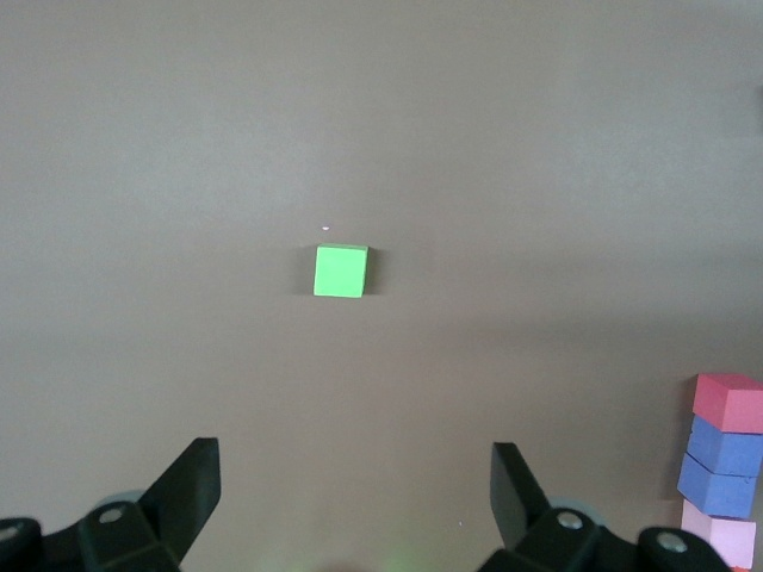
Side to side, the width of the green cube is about 0.06 m.
